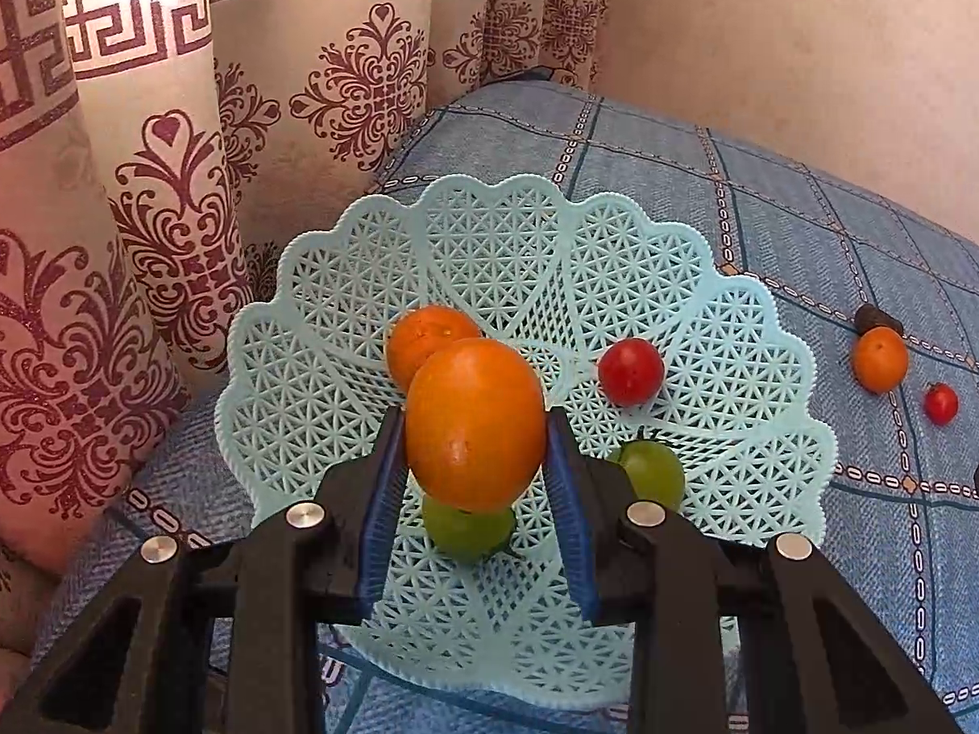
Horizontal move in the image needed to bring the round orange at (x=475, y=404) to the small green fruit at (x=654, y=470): right.
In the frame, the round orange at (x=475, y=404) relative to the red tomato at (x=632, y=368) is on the left.
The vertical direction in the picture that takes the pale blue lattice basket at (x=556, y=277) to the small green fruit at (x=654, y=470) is down.
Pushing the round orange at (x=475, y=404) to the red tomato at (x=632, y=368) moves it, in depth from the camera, farther
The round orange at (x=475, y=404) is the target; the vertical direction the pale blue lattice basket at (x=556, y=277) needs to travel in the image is down.
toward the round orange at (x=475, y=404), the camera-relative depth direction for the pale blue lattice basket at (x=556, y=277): closer
